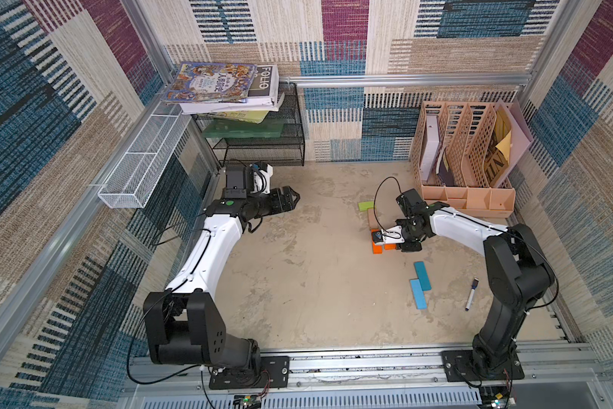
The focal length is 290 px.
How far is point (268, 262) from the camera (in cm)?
95.5
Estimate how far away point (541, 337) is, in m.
0.833
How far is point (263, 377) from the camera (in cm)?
74.0
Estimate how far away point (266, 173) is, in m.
0.777
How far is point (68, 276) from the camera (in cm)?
59.8
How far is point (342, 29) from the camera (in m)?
0.843
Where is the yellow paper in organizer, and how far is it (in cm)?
(504, 146), 92.2 cm
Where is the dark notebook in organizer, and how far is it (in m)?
(447, 179), 1.118 m
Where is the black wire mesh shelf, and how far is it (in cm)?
(273, 136), 96.1 cm
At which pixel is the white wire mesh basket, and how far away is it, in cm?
(131, 185), 71.1 cm
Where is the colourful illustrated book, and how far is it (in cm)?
(191, 81), 83.4 cm
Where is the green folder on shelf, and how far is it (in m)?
(225, 128), 0.995 m
